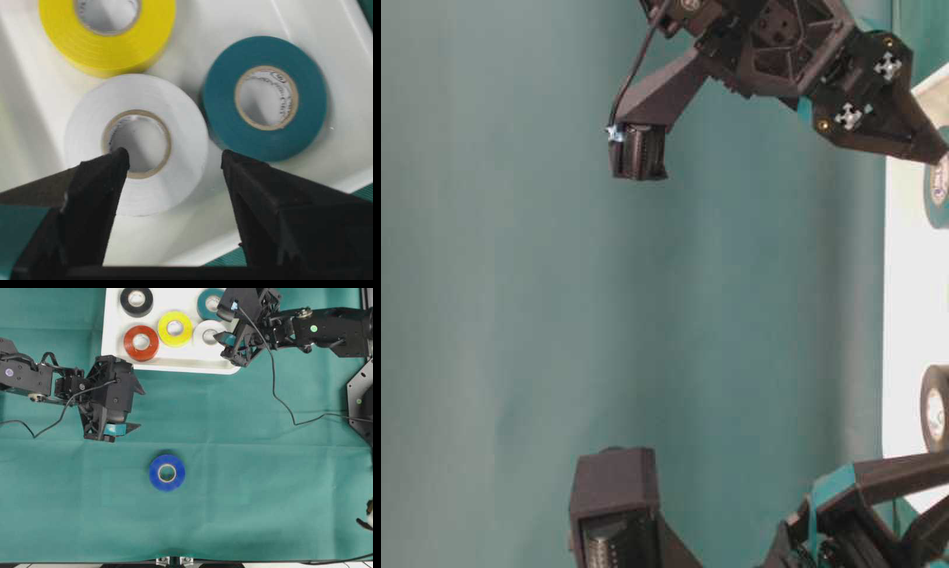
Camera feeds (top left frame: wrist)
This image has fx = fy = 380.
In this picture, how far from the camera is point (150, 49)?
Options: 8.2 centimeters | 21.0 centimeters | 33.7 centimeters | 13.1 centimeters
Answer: 21.0 centimeters
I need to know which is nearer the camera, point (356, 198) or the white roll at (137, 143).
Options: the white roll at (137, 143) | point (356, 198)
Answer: point (356, 198)
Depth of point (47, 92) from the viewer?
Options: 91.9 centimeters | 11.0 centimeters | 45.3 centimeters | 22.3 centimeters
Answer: 22.3 centimeters
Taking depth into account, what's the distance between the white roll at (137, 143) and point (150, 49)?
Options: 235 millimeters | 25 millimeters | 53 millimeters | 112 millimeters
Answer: 53 millimeters
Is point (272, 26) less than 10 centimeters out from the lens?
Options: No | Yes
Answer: No
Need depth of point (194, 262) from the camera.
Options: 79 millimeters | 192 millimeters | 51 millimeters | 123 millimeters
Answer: 192 millimeters
